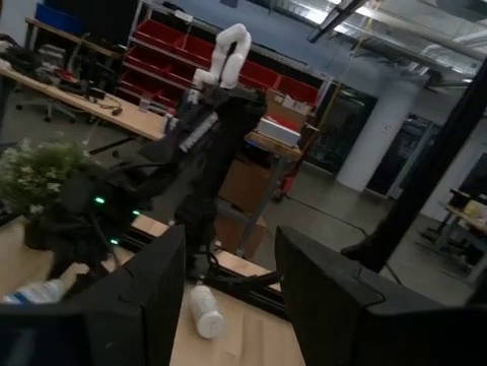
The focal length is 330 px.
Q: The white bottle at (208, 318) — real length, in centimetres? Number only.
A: 10.4
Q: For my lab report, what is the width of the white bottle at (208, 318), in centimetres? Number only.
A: 4.7
